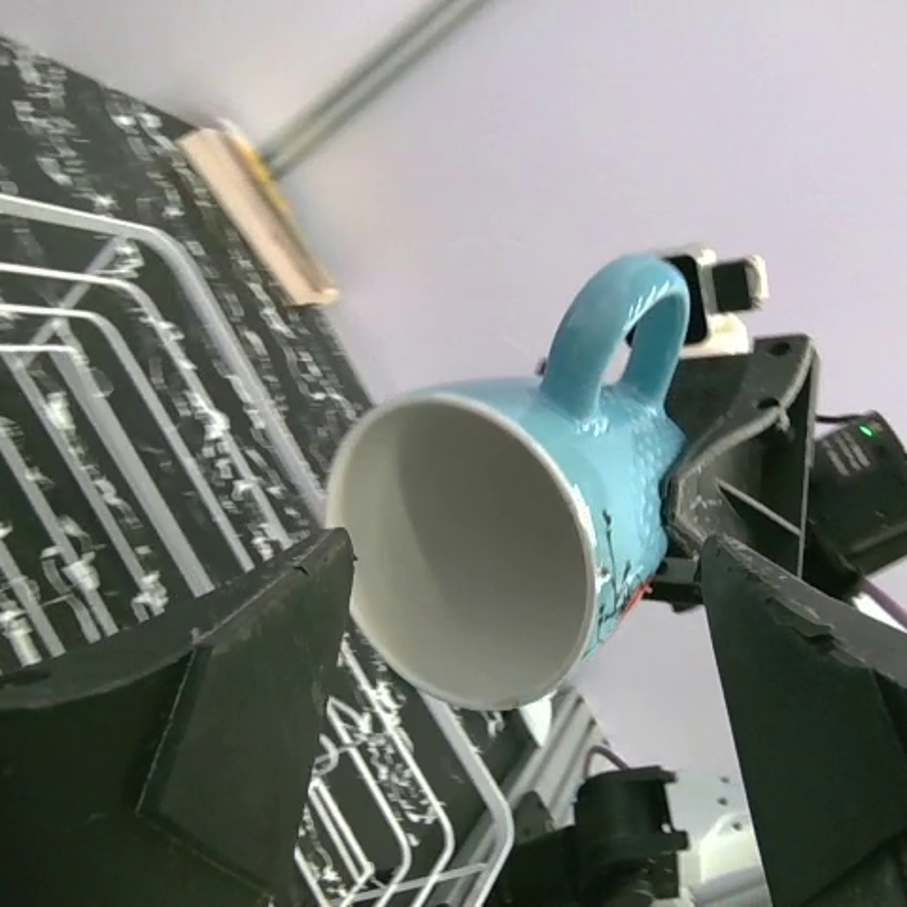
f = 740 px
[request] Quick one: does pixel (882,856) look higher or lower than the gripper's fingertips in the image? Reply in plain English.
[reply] In the image, pixel (882,856) appears lower than the gripper's fingertips.
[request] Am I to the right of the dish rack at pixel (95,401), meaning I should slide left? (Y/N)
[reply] Y
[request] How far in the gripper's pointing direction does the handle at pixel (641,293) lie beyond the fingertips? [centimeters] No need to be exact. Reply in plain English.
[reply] Along where the gripper points, the separation between its tips and the handle at pixel (641,293) is 6 centimeters.
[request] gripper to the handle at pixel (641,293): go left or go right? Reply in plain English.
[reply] To bring the tool in line with the handle at pixel (641,293), nudge it right.
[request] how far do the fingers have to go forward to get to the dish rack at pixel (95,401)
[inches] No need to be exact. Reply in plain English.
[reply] Measured along the approach axis, the fingertips are short of the dish rack at pixel (95,401) by 10 inches.
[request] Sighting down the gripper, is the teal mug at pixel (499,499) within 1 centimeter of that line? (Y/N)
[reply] N
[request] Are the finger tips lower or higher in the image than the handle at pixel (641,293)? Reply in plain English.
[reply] In the image, the finger tips appear lower than the handle at pixel (641,293).
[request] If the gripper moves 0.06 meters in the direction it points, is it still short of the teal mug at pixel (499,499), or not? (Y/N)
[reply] N
